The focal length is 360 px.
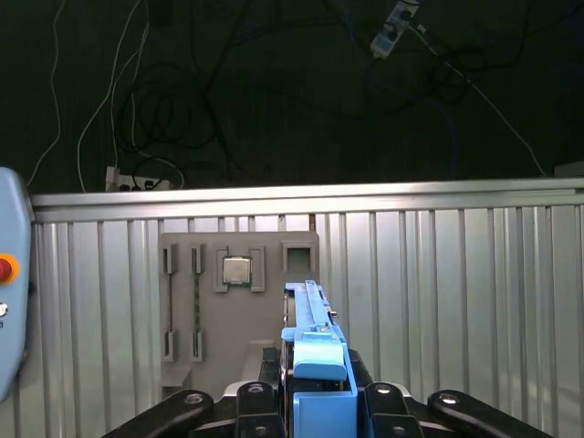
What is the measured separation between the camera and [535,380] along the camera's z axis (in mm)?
481

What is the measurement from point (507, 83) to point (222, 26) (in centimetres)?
106.2

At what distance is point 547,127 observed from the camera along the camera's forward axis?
1.321 metres

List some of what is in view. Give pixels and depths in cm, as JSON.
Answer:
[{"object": "ribbed metal table", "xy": [456, 301], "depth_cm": 47.9}, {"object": "disk", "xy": [308, 314], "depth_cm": 18.1}, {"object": "grey fixture plate", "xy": [236, 301], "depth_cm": 46.5}]

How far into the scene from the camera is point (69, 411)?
473 mm

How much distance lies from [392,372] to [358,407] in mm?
406

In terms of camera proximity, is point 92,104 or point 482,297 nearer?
point 482,297

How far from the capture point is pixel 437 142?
1313mm

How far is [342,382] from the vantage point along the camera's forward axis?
0.124 meters

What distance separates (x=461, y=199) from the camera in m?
0.478

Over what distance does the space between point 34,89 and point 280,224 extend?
52.87 inches

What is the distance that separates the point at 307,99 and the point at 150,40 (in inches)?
24.12

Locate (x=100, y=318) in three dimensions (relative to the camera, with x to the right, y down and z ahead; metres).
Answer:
(-0.253, 0.125, 0.473)

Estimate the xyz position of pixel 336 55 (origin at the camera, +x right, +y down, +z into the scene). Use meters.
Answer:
(0.159, -0.608, 1.294)

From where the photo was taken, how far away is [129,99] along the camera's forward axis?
1303 mm

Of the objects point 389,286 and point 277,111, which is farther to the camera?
point 277,111

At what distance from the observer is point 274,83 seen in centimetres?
129.5
